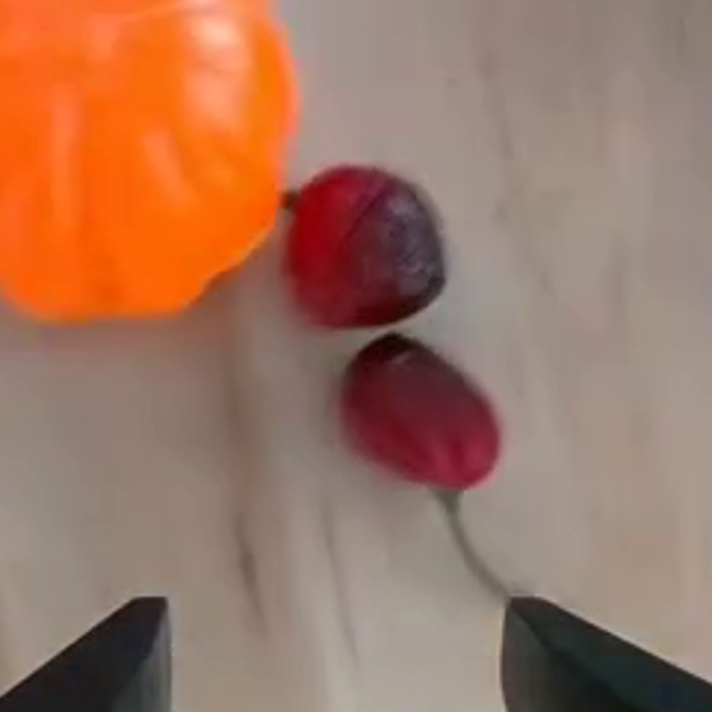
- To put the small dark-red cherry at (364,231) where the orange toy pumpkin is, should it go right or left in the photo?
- Left
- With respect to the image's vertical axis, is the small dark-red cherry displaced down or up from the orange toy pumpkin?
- Down
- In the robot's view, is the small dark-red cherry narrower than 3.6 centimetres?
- Yes
